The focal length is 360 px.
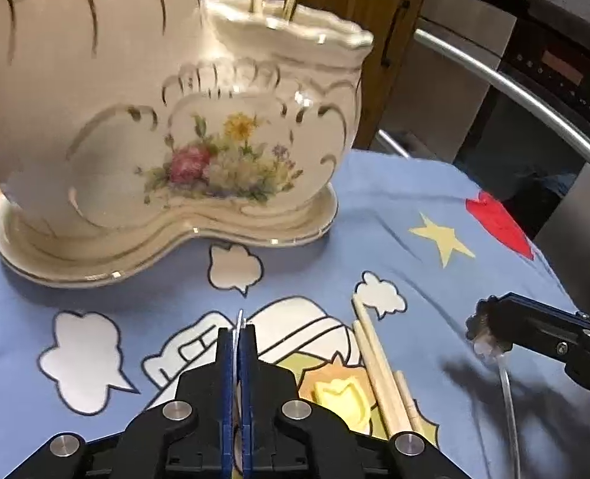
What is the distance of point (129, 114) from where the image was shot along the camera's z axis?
0.094 metres

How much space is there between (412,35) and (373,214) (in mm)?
517

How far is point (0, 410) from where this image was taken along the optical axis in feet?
0.298

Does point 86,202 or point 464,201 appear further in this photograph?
point 464,201

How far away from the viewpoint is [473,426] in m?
0.150

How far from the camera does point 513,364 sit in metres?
0.186

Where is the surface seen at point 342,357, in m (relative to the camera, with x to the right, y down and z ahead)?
(0.023, 0.054, 0.160)

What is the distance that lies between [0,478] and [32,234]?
0.332ft

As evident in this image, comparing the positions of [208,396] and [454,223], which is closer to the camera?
[208,396]

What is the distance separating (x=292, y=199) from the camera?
162 millimetres

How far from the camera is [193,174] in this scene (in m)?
0.132

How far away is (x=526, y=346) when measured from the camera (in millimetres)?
134

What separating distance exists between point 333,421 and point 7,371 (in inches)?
4.90

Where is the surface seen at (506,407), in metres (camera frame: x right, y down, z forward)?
(0.122, 0.090, 0.163)

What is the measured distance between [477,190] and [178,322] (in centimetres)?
32.0

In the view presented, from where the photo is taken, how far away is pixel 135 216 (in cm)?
12.9

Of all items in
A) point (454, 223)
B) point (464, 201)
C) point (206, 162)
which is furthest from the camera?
point (464, 201)

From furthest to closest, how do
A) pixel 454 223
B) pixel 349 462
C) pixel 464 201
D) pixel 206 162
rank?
1. pixel 464 201
2. pixel 454 223
3. pixel 206 162
4. pixel 349 462

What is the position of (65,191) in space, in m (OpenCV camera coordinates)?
(-0.072, -0.016, 0.099)

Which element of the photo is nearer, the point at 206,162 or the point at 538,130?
the point at 206,162

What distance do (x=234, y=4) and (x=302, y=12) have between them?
3.7 cm

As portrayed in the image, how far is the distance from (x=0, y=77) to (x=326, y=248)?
0.181 m

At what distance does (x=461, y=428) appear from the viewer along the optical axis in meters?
0.148
